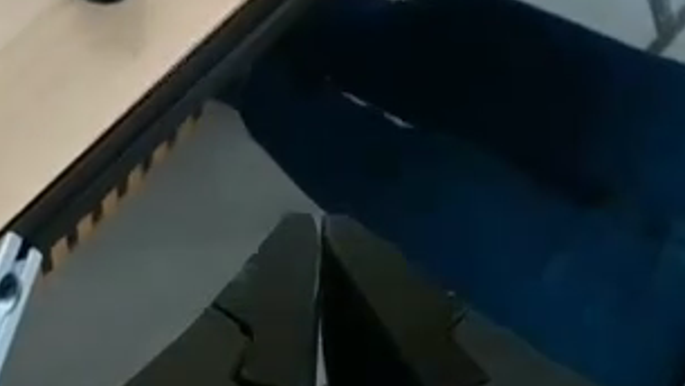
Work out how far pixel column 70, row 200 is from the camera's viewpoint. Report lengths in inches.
I'd estimate 11.5 inches.
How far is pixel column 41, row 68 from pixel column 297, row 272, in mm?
Roughly 211 millimetres.
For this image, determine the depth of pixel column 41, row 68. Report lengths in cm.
That's 25.7 centimetres.
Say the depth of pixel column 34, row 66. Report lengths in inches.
10.0 inches.
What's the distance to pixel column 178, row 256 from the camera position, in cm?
It's roughly 116.1 centimetres from the lens.
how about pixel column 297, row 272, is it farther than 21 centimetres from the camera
no
